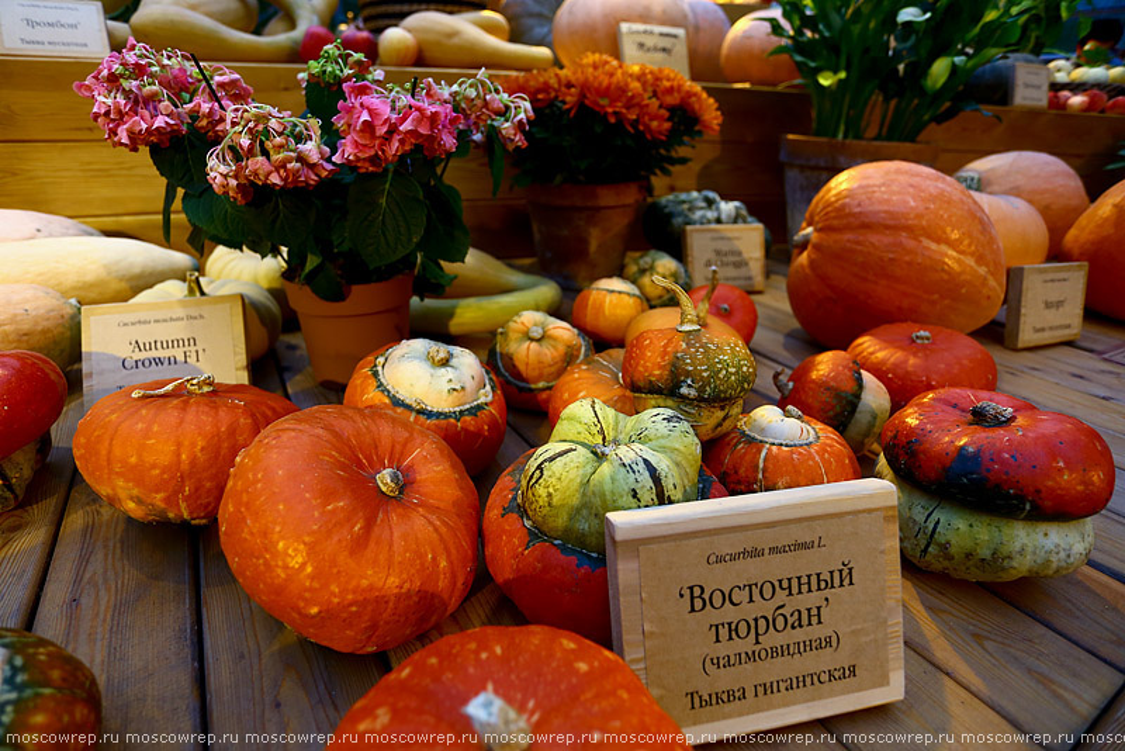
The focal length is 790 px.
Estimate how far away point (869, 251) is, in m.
1.011
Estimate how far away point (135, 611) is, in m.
0.614
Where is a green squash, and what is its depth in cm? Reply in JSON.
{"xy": [982, 537], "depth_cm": 63.0}
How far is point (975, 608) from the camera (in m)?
0.633
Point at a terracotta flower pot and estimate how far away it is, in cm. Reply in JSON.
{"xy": [831, 162], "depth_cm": 131.6}
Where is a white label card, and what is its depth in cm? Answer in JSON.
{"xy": [162, 342], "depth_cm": 83.5}
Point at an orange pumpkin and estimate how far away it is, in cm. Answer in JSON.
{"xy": [352, 526], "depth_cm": 54.8}
